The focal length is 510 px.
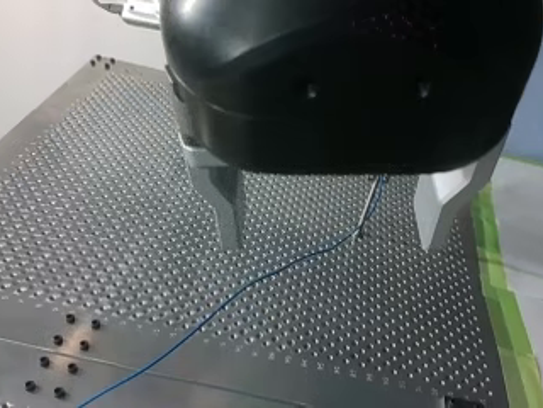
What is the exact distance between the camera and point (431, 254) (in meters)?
0.801

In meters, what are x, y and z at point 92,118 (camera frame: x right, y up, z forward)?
(-0.319, 0.152, 0.942)

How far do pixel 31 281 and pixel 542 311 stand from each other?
2.300ft

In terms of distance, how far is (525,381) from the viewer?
637mm

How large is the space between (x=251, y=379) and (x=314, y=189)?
39.4 centimetres

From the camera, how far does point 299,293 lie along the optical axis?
0.693 meters

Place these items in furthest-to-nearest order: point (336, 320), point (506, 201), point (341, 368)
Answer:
point (506, 201)
point (336, 320)
point (341, 368)

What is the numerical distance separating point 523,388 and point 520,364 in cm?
3.7

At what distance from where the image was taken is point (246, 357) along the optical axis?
0.600m

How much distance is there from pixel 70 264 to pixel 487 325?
0.565m

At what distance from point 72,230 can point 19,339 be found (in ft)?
0.598

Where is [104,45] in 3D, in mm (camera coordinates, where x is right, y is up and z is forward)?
(-512, 487, 1629)

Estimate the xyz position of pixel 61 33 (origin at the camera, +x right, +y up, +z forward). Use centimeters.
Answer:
(-64.0, 52.1, 162.9)

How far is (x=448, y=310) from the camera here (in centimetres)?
71.2

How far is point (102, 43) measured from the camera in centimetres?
162.4

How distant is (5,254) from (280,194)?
0.408 m

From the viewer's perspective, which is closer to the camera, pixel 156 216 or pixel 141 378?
pixel 141 378

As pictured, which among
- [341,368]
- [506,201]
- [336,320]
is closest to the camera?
[341,368]

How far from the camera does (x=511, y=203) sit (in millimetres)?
965

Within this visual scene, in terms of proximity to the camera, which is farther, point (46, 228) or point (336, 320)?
point (46, 228)

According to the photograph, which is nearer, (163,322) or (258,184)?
(163,322)

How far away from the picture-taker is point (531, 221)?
0.934 metres

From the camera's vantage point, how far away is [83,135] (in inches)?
35.32
